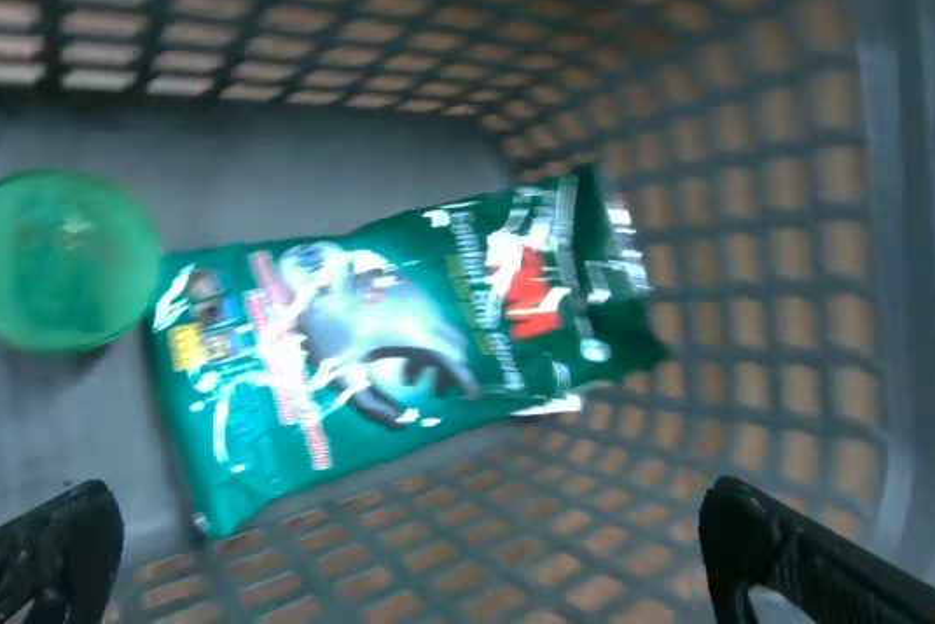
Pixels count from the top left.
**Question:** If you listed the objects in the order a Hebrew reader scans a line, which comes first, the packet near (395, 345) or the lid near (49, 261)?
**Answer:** The packet.

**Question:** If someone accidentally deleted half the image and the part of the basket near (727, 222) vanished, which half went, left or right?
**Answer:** Right.

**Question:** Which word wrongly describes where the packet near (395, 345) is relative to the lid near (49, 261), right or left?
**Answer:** Left.

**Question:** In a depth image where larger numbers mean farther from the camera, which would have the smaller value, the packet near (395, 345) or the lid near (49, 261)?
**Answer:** The lid.

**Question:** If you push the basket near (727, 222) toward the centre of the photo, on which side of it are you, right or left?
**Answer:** Right.

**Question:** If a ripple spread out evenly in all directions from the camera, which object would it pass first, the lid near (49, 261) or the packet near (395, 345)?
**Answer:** The lid.

